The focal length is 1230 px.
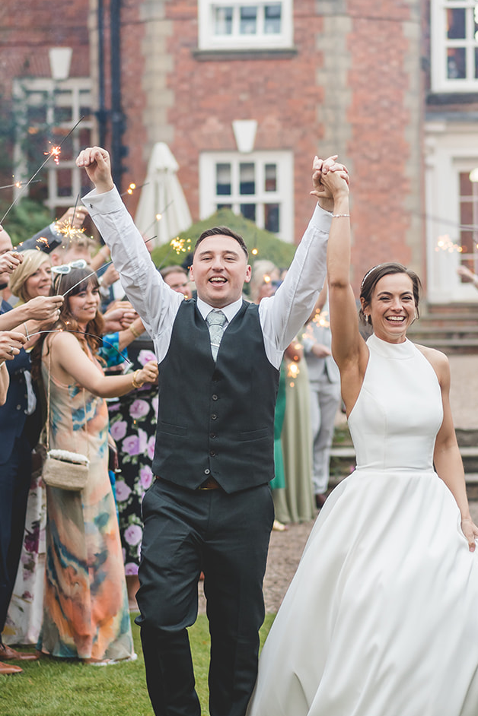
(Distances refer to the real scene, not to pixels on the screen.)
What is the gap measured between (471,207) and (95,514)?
12.9m

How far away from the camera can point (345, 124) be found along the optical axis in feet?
52.4

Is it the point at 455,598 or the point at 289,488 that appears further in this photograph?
the point at 289,488

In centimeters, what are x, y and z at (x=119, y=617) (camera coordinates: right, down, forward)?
(-58, 125, 603)

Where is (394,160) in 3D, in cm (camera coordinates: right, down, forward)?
(206, -262, 1620)

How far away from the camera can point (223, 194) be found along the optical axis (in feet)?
54.1

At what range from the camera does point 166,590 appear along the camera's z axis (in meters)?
4.20

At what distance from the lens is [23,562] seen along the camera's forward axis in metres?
6.34

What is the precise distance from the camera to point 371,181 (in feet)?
52.9

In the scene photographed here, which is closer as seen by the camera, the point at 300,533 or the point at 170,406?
the point at 170,406

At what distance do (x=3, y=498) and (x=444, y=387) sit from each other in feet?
8.23

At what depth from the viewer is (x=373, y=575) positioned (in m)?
4.12

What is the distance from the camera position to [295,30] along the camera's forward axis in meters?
16.1

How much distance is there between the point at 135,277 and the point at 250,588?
115 cm

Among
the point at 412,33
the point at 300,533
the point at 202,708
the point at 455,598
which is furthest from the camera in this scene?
the point at 412,33

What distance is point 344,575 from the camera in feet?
13.7

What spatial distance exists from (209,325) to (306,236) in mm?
466

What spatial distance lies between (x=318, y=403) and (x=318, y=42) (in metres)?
7.22

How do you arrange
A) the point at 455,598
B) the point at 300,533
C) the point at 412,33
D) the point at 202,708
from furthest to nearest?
the point at 412,33
the point at 300,533
the point at 202,708
the point at 455,598

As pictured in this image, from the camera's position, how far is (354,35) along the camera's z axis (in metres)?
16.0

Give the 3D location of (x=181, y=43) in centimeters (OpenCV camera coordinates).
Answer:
(-76, -417, 1624)

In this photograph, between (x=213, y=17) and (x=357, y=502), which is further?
(x=213, y=17)

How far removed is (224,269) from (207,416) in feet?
1.72
